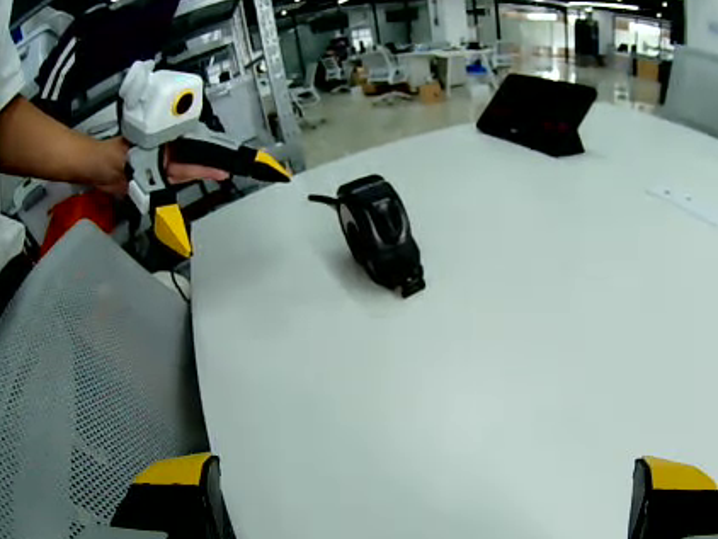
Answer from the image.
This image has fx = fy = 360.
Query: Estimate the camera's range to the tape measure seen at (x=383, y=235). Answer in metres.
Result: About 0.294 m.
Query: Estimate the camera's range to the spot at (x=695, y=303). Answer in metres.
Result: About 0.204 m.
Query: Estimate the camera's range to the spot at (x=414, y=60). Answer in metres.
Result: About 4.286 m.
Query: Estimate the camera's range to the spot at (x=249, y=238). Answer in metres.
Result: About 0.463 m.
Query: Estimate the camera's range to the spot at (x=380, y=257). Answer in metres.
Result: About 0.302 m.
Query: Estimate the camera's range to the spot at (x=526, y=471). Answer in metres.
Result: About 0.160 m.
